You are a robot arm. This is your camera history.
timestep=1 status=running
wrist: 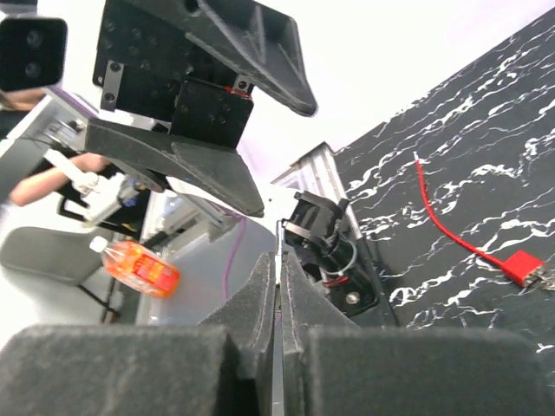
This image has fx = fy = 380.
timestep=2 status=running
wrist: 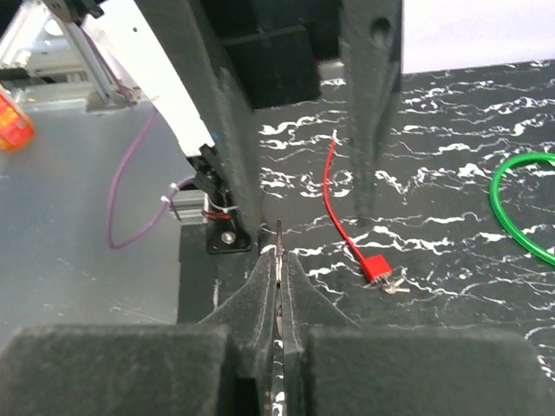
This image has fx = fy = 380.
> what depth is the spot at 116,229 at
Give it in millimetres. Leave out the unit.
613
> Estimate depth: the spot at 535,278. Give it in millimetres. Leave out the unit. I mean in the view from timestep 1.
416
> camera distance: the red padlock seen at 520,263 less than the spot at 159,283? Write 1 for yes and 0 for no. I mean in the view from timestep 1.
1
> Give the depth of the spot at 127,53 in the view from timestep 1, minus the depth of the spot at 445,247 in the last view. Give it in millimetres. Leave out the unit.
-330
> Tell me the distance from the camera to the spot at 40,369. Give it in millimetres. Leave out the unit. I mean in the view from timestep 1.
32
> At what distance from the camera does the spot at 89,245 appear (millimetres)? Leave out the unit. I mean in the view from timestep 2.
601
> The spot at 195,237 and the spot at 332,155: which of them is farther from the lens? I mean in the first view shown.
spot at 195,237
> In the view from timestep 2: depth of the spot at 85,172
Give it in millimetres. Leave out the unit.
687
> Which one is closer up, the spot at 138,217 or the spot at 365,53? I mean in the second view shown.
spot at 365,53
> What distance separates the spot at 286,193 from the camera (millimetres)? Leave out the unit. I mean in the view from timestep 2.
624
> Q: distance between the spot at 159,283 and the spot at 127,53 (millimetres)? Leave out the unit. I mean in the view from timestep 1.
698
